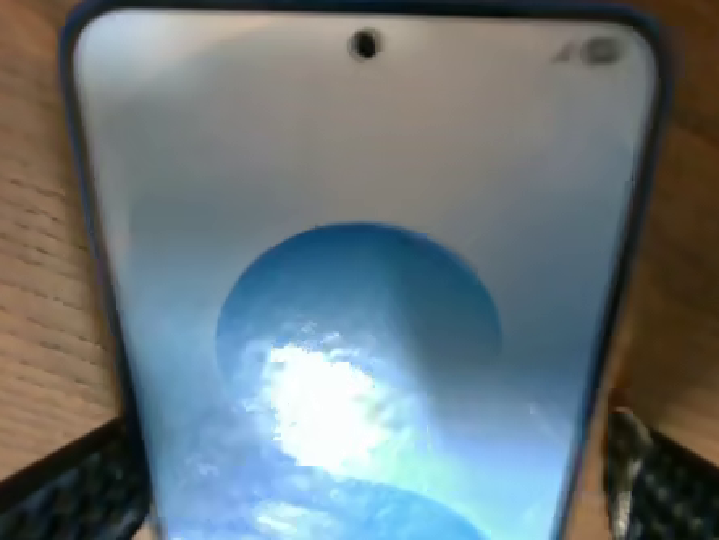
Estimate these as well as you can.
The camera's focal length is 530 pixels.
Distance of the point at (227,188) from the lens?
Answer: 0.08 meters
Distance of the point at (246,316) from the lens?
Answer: 0.08 meters
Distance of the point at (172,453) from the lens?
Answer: 0.09 meters
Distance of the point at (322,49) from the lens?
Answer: 0.07 meters
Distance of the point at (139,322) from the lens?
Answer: 0.08 meters
